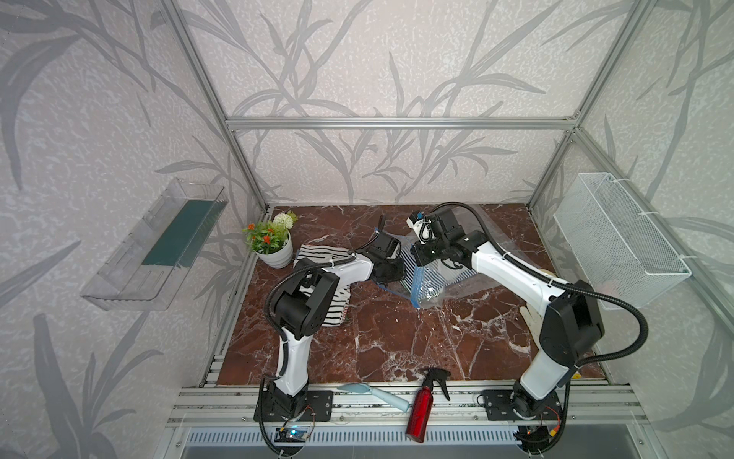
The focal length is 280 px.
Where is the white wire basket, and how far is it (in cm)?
(622, 253), 65.6 cm
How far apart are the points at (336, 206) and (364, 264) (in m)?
0.597
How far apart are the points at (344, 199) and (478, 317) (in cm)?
73.1
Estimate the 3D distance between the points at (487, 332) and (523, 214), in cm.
57.6
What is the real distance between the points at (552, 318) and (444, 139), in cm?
75.4
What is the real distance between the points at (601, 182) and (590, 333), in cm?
55.5
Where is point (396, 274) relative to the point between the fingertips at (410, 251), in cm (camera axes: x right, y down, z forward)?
-4.2, 7.1, 1.6
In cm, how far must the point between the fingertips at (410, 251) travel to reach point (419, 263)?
11.1
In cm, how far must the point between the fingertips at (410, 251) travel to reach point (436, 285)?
17.9
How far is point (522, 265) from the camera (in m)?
0.531
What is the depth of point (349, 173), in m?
1.151
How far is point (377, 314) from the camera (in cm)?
91.9
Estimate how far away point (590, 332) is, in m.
0.479
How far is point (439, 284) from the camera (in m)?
0.964
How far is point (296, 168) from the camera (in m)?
1.130
